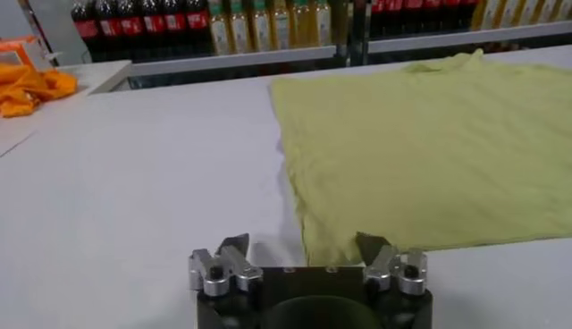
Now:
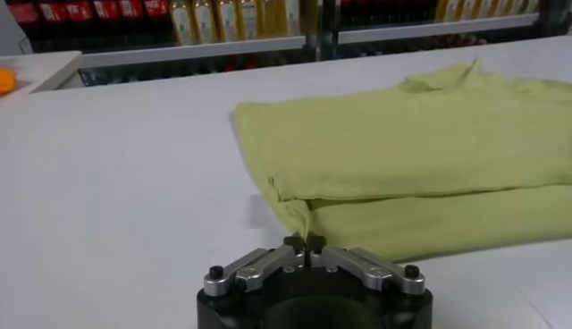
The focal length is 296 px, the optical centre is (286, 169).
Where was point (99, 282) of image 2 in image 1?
[133, 244]
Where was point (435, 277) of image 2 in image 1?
[430, 257]
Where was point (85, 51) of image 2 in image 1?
[135, 61]
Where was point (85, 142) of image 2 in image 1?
[129, 134]
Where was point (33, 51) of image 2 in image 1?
[92, 61]
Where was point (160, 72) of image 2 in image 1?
[199, 81]
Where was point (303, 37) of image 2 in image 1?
[334, 47]
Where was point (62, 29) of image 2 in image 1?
[117, 42]
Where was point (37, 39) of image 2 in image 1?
[97, 52]
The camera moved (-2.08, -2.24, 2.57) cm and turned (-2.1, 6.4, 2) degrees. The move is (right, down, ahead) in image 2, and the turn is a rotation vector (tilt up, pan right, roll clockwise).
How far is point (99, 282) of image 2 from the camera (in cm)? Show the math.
In image 1: (133, 244)
Lens distortion: small
Without the rotation = (133, 244) rotated by (2.1, -6.4, -2) degrees = (93, 243)
Shift in y = 243 - 282 = -39 px
Pixels from centre = 243 - 169 = 74 px
Depth = (focal length * move down - pixels from centre * move ahead) / shift = (296 * (-2.24) - 74 * 2.57) / (-39) = (-663.04 - 190.18) / (-39) = -853.22 / (-39) = 21.9 cm
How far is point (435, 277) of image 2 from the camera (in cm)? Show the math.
In image 1: (430, 257)
Lens distortion: small
Without the rotation = (430, 257) rotated by (2.1, -6.4, -2) degrees = (393, 237)
Shift in x = 393 - 435 = -42 px
Pixels from centre = 393 - 286 = 107 px
Depth = (focal length * move right - pixels from centre * move ahead) / shift = (296 * (-2.08) - 107 * 2.57) / (-42) = (-615.68 - 274.99) / (-42) = -890.67 / (-42) = 21.2 cm
